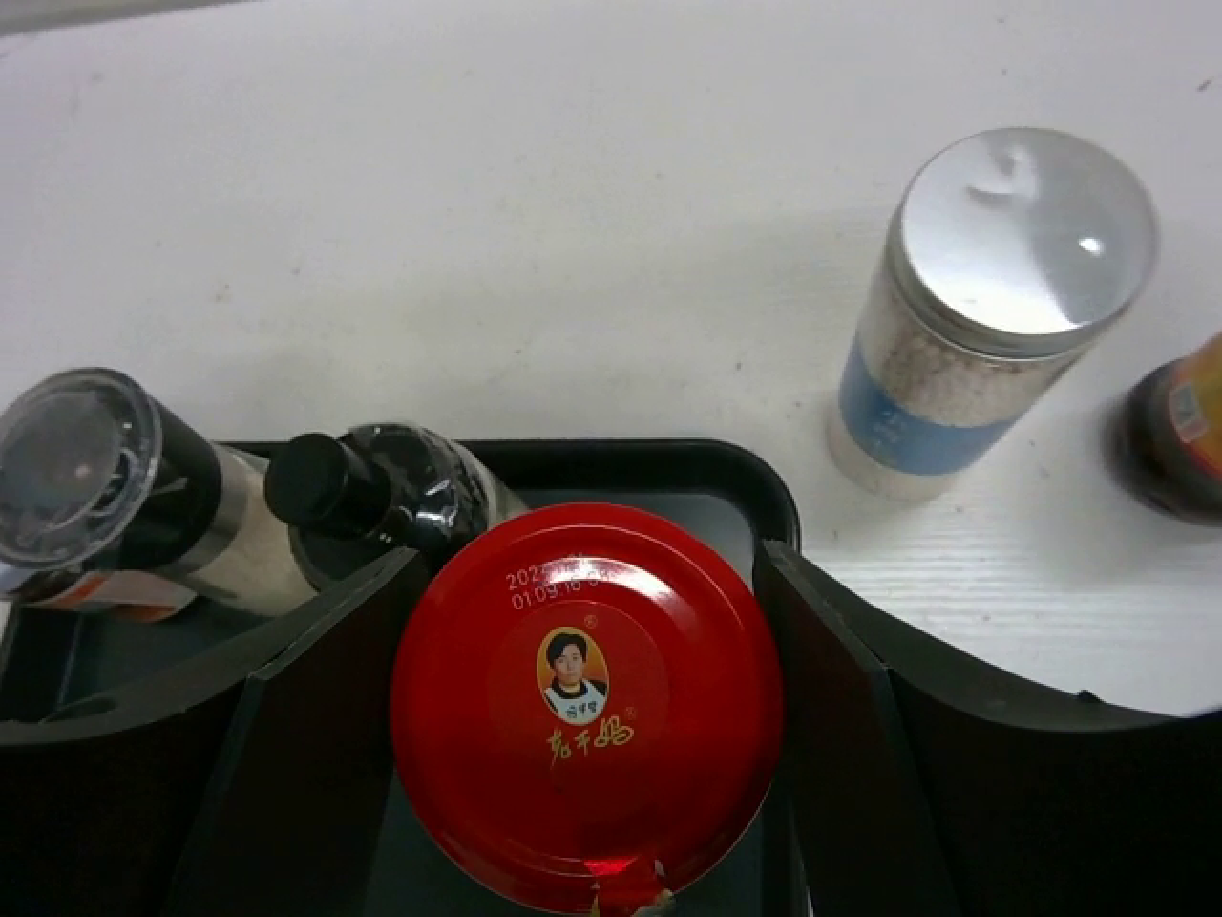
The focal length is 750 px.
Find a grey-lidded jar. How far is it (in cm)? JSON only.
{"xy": [1020, 249], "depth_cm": 17.2}
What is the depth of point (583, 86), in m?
0.397
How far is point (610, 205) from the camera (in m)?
0.371
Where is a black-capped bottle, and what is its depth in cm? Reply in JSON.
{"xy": [375, 488], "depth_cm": 20.1}
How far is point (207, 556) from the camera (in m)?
0.254
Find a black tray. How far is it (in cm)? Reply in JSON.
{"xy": [707, 486], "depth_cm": 31.6}
